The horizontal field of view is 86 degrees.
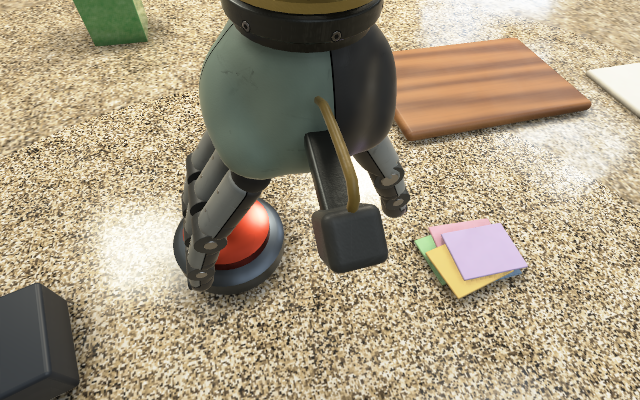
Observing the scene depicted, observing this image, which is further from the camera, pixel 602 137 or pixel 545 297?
pixel 602 137

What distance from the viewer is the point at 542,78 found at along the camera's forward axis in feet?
1.988

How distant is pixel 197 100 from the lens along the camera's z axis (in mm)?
552

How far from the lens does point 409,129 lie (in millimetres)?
509

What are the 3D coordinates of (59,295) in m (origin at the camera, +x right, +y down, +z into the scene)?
(-0.268, 0.098, 0.355)

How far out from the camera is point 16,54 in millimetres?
602

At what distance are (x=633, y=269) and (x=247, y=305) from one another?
0.449m

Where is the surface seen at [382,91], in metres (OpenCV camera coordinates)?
(0.027, -0.047, 0.149)

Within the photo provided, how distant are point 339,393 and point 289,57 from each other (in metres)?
0.300

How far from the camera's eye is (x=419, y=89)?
22.39 inches

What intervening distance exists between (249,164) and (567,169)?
20.82 inches

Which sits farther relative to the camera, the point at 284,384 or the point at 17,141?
the point at 17,141

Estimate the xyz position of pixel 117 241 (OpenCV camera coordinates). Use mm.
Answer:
(-232, 48, 396)

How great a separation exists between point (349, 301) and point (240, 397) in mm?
136

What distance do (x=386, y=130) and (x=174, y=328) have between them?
0.298 metres

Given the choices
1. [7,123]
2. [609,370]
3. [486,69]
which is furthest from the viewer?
[486,69]

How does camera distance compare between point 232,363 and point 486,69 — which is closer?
point 232,363

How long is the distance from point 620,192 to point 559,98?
0.185m

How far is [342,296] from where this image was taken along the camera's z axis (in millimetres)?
370

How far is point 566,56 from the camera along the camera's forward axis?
68.9 centimetres

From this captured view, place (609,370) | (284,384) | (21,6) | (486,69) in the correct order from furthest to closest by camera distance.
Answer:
(21,6)
(486,69)
(609,370)
(284,384)

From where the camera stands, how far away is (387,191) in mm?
234

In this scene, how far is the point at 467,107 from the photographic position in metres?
0.546
